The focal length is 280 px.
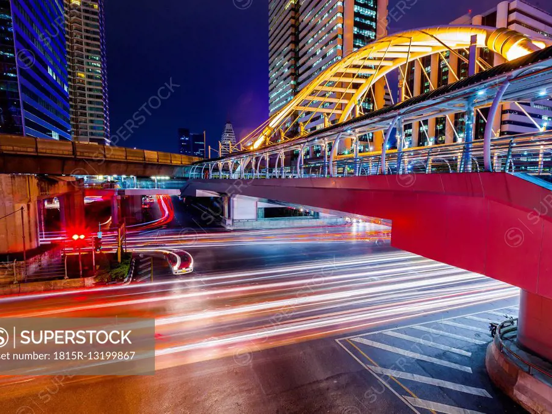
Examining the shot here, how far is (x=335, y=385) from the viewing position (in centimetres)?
799

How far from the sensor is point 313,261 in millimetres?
20087

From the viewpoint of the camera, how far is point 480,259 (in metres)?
5.52

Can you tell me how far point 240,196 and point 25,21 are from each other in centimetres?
6761

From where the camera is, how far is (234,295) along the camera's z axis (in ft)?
45.6

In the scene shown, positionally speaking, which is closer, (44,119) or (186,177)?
(186,177)

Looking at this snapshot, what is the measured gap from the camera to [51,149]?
2156 centimetres

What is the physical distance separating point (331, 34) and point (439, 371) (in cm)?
8493

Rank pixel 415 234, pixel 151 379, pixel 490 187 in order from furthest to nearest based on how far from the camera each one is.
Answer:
pixel 151 379, pixel 415 234, pixel 490 187

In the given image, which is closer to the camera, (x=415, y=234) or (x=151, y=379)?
(x=415, y=234)

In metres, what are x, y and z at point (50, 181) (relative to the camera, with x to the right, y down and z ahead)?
(-18.05, -2.01, 23.57)

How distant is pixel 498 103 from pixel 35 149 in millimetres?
26058

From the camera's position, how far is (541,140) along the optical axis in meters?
5.14

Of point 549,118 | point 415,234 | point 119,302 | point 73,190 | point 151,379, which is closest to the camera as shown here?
point 415,234

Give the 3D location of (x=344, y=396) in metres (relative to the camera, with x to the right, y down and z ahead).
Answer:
(1.84, 5.11, 7.56)

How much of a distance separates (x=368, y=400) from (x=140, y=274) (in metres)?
14.2

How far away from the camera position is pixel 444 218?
6.32 m

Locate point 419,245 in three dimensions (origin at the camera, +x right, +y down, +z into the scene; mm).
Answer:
(3586, 962, 6898)

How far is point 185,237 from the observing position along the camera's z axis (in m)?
28.2

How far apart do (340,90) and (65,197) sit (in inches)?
1824

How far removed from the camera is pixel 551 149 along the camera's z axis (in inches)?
204

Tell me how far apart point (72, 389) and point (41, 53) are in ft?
290

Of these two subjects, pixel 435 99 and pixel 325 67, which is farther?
pixel 325 67
